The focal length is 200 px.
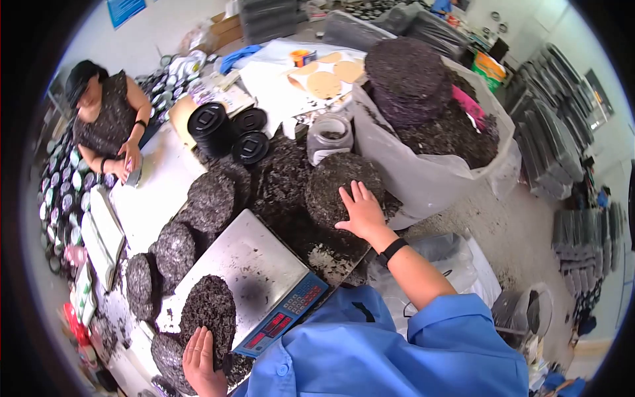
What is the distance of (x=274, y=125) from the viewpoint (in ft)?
2.37

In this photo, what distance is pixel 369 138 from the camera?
0.57m

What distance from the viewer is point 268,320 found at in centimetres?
44.1

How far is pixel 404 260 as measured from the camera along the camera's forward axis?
36.5 cm

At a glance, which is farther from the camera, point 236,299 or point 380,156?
point 380,156

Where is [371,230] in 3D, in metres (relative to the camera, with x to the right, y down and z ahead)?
(0.080, 0.059, 0.448)

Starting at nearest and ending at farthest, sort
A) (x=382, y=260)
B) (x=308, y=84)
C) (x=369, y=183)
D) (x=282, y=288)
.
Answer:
(x=382, y=260) → (x=282, y=288) → (x=369, y=183) → (x=308, y=84)

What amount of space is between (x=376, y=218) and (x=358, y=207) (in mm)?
55

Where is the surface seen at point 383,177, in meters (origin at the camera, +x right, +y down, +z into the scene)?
(0.165, -0.094, 0.687)

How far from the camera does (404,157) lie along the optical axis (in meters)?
0.52

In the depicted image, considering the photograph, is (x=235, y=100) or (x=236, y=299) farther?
(x=235, y=100)

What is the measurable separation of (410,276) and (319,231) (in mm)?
385

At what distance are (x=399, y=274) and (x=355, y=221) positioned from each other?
17.1 cm

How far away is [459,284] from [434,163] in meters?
0.88

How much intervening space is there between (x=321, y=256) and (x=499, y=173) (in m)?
1.84

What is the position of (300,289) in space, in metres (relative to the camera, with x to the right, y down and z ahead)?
(-0.091, 0.214, 0.478)

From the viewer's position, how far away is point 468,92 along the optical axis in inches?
24.33

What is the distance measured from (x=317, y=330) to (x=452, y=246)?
46.41 inches

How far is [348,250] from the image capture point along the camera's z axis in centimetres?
67.9

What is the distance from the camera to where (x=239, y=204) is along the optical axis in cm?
61.5

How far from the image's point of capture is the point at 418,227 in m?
1.43

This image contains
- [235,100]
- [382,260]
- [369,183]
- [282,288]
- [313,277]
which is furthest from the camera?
[235,100]

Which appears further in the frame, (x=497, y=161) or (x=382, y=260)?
(x=497, y=161)
